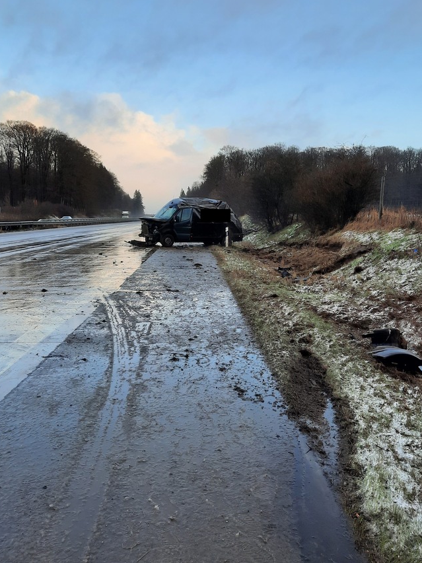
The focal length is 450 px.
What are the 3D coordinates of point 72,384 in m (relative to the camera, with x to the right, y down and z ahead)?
(-1.37, 1.02, 4.64)

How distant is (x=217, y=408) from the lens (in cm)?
412

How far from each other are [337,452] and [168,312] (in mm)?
4843

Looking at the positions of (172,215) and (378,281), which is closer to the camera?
(378,281)

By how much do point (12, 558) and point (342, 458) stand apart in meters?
2.18

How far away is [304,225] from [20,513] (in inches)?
901

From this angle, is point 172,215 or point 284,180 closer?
point 172,215

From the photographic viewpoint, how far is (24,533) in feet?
8.43

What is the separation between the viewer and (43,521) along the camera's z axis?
266 centimetres

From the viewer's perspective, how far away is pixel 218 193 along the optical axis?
7304cm

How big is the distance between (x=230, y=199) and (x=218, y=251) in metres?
42.0

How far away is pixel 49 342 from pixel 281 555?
4.42 metres

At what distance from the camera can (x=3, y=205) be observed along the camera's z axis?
2853 inches

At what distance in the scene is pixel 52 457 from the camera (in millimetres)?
3302

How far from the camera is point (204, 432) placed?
3688mm

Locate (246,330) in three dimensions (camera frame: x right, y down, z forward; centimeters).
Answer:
(54, 73, 687)

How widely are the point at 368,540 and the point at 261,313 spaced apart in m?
5.48

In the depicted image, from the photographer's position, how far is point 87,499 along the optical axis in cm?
283

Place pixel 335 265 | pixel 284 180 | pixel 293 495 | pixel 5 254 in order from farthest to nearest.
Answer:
pixel 284 180 > pixel 5 254 > pixel 335 265 > pixel 293 495

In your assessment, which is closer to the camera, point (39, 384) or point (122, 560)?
point (122, 560)

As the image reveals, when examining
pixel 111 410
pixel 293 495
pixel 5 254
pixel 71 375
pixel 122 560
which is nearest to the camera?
pixel 122 560

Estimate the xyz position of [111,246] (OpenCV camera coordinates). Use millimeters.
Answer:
(-4949, -1782, 22802)

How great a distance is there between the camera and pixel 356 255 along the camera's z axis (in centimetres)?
1274
